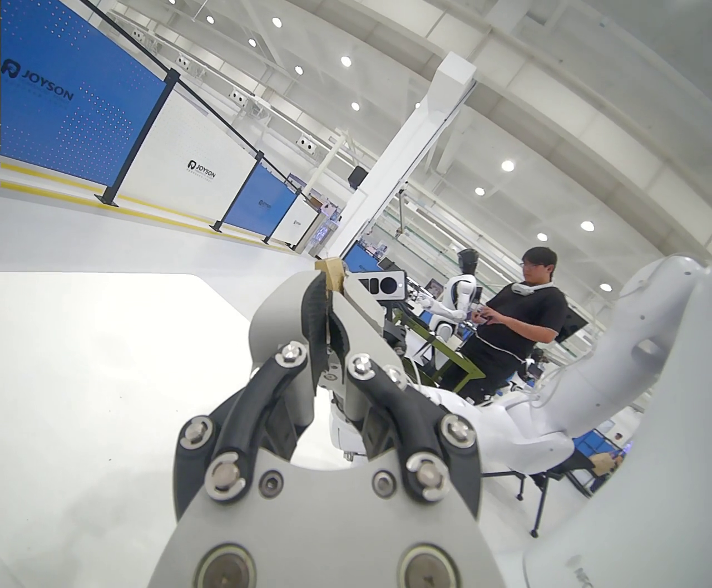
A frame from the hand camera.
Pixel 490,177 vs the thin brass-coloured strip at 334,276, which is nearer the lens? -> thin brass-coloured strip at 334,276
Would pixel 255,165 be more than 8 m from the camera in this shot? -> No
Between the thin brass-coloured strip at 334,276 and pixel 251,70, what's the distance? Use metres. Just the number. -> 7.73
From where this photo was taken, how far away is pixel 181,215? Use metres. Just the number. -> 2.94
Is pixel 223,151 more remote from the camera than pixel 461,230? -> No
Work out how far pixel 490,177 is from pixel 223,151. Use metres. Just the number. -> 4.46
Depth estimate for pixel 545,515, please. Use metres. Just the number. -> 2.35
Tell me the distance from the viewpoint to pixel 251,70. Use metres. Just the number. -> 5.70
